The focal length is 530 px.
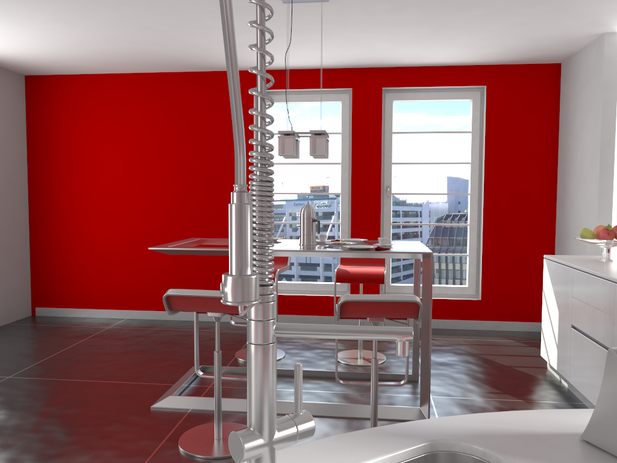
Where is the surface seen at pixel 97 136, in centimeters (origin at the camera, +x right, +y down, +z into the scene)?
(-224, -101, 567)

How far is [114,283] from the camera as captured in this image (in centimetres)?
575

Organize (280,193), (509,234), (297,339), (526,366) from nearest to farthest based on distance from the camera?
(526,366) < (297,339) < (509,234) < (280,193)

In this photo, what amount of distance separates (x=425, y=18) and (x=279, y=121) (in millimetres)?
2103

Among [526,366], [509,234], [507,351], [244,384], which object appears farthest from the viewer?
[509,234]

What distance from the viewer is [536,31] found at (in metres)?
4.14

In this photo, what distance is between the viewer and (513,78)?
16.9ft

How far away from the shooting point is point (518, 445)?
93 centimetres

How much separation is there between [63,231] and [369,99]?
3.54m

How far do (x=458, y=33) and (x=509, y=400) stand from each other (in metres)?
2.75

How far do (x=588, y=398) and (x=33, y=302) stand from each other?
17.8 ft

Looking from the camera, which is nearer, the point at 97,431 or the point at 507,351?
the point at 97,431

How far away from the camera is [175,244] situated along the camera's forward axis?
3.49 meters

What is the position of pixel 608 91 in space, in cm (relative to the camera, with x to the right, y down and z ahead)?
(235, -110, 418)

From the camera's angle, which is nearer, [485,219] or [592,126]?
[592,126]

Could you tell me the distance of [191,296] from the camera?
2600 millimetres

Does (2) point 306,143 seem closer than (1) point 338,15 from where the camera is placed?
No

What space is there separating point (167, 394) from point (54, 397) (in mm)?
740

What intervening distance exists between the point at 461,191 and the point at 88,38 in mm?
3699

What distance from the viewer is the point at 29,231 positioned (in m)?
5.83

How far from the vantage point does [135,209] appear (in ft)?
18.6

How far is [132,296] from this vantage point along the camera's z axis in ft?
18.8

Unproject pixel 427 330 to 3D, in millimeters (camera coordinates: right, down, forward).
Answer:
(694, 578, 3118)
